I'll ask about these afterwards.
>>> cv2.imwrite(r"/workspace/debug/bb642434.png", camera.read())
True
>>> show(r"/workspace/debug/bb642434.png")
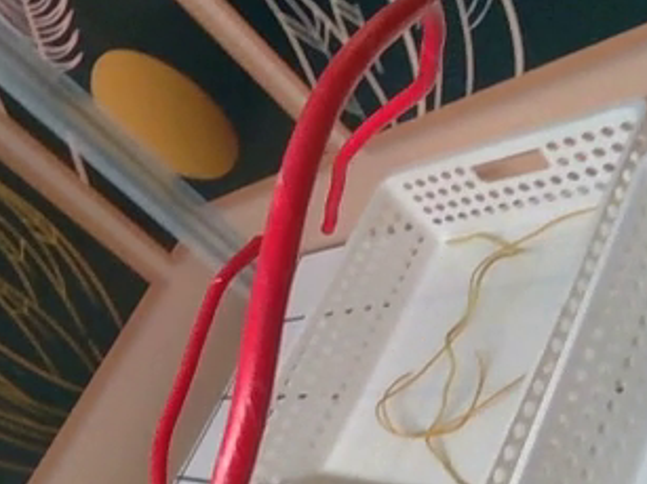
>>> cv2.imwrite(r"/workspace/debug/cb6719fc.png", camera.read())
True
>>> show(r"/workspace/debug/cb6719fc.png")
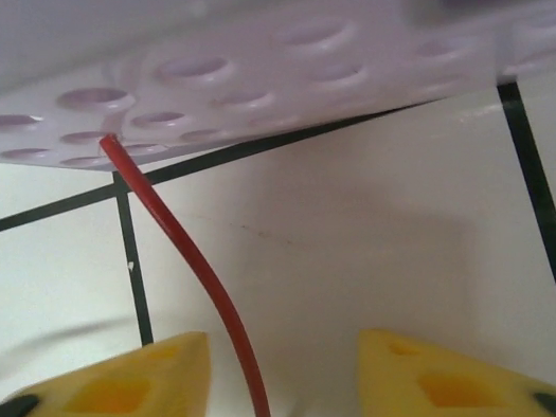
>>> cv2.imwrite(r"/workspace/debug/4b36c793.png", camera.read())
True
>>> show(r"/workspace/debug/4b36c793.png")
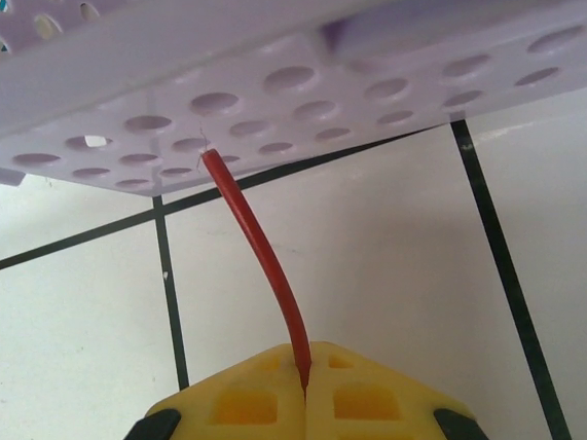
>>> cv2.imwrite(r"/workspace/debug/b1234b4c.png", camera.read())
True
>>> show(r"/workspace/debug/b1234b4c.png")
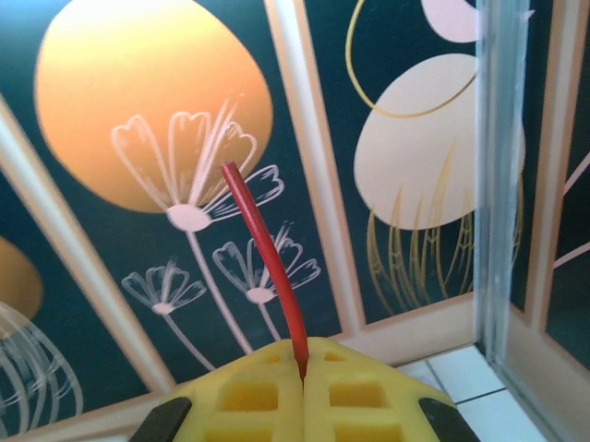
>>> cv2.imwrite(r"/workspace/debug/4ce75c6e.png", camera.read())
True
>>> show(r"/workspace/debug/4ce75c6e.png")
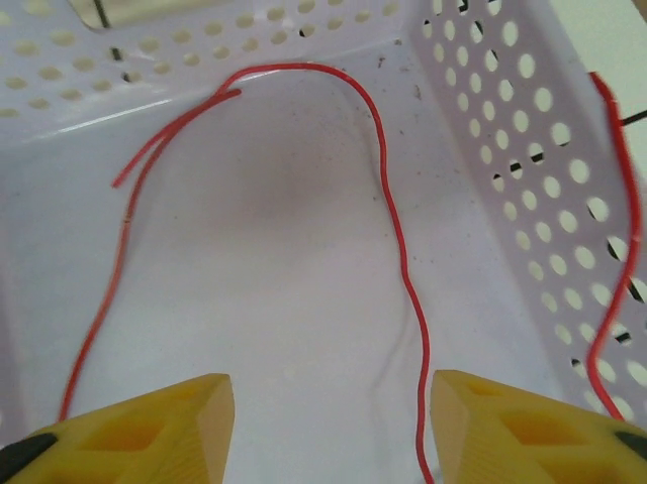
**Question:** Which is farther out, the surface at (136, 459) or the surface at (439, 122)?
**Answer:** surface at (439, 122)

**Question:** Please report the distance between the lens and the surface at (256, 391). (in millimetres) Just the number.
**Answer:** 182

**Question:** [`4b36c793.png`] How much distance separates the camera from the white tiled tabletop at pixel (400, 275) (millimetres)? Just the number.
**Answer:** 110

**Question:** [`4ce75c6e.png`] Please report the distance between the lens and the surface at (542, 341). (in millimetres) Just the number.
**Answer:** 188

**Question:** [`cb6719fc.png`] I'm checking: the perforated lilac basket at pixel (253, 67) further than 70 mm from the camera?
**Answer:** No.

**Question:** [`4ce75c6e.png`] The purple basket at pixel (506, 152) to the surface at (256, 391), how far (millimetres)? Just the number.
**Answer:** 156

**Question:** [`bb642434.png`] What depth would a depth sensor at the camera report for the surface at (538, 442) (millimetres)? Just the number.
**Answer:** 444

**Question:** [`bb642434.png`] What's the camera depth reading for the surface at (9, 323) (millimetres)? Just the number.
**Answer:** 839

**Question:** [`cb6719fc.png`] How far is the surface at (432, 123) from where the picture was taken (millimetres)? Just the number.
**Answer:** 92

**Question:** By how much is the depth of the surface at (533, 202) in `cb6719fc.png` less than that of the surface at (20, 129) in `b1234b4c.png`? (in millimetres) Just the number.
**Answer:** 329

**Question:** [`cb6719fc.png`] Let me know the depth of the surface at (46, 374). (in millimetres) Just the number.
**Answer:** 124

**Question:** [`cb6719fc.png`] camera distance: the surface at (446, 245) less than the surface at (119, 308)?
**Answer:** Yes.

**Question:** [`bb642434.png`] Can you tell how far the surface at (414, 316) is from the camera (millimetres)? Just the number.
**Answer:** 740

